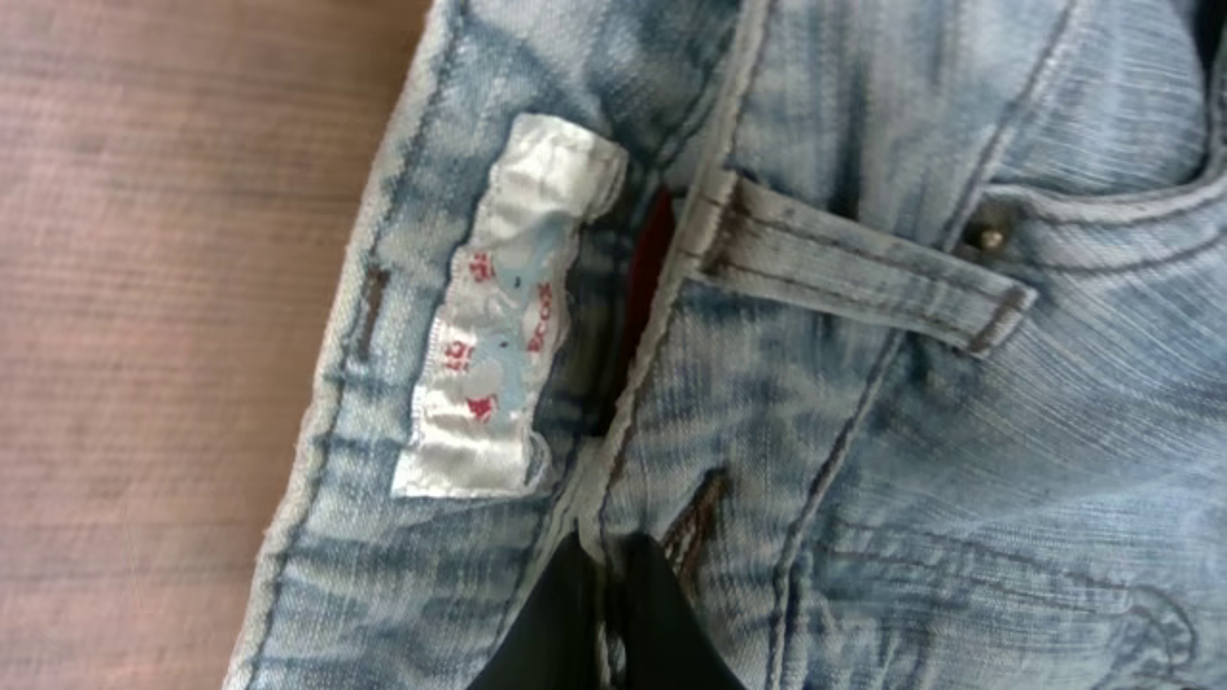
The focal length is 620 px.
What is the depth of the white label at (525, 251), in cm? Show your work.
Real span ≈ 6.0 cm
Endpoints: (463, 495), (560, 120)
Span in the image = √((560 - 463)² + (495 - 120)²) = 387 px
Depth = focal length × real span / span in the image = 620 × 6.0 / 387 = 9.6 cm
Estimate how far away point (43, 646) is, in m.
0.081
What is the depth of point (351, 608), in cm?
9.6
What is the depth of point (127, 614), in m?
0.084
